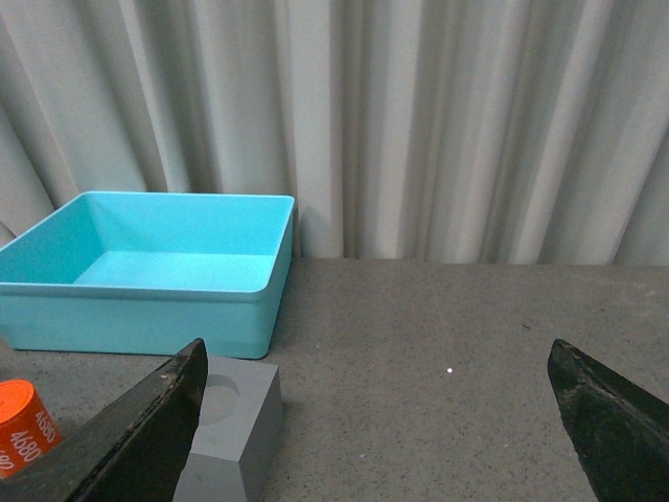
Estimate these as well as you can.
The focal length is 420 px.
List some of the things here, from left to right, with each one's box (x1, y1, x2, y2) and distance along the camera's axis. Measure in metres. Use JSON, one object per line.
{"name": "turquoise plastic bin", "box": [0, 192, 294, 359], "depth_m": 0.612}
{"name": "orange cylindrical container", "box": [0, 380, 62, 479], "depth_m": 0.309}
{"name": "gray curtain", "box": [0, 0, 669, 265], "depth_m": 0.583}
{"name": "gray block", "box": [174, 356, 283, 502], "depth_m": 0.290}

